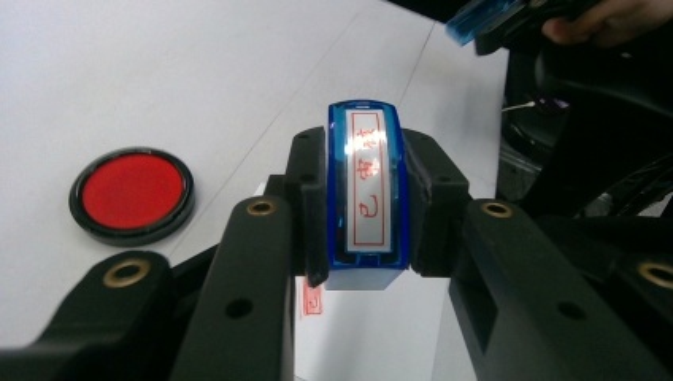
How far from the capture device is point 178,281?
0.225 ft

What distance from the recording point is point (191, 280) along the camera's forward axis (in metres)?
0.071

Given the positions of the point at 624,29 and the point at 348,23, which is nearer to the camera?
the point at 624,29

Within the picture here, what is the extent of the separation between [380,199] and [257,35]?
330mm

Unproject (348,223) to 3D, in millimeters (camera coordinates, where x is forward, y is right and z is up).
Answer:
(82, 3, -8)

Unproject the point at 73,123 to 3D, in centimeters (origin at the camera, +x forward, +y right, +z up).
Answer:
(24.5, -18.9, 4.9)

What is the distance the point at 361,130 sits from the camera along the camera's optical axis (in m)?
0.084

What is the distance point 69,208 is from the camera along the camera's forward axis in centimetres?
20.9

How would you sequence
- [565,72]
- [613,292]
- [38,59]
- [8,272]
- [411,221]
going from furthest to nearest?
1. [565,72]
2. [38,59]
3. [8,272]
4. [411,221]
5. [613,292]

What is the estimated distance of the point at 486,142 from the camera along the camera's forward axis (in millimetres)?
339

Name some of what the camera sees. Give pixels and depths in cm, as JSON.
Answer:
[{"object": "blue stamp", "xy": [367, 197], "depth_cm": 8.1}]

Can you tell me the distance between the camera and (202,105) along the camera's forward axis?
0.282m

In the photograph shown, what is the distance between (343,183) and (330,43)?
33.5 centimetres

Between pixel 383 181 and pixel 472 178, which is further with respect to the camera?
pixel 472 178

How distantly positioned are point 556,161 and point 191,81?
38.2cm

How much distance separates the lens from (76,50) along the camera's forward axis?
0.939 feet

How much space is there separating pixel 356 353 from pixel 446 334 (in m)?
0.062

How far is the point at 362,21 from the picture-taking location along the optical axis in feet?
1.370
